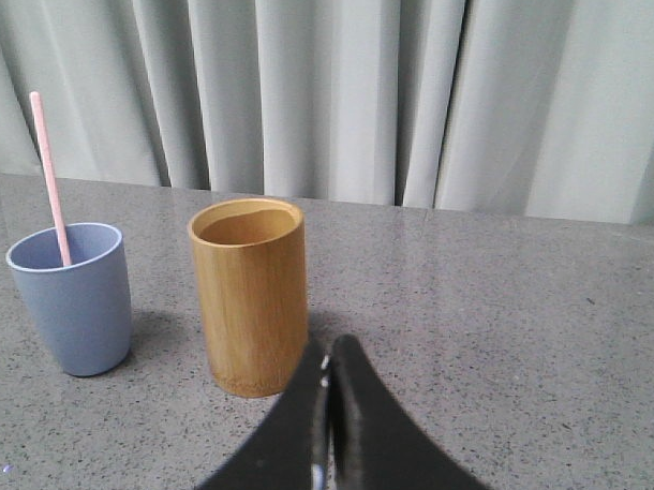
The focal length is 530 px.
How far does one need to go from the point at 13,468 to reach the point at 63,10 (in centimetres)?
58.4

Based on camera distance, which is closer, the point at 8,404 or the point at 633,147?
the point at 8,404

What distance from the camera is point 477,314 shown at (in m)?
0.486

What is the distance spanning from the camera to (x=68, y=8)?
27.06 inches

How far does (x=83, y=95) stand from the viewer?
0.745 metres

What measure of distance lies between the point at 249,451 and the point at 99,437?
0.343m

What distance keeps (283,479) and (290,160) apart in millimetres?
682

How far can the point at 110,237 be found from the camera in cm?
42.0

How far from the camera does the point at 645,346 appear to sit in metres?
0.441

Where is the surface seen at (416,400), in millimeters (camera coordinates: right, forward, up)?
(66, 391, -114)

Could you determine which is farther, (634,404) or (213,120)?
(213,120)

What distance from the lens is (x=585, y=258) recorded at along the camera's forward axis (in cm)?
57.2

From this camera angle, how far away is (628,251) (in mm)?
587

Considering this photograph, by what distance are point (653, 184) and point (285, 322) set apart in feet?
1.672

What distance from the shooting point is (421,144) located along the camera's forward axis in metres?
0.663

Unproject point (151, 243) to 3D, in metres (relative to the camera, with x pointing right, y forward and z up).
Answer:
(-0.207, 0.625, 0.001)

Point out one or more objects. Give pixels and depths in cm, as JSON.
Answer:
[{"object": "chopstick", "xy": [48, 179], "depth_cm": 41.5}, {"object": "blue cup", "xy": [73, 298], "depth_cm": 37.3}, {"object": "bamboo holder", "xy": [251, 296], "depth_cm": 35.1}]

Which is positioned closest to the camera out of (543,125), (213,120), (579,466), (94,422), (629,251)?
(579,466)
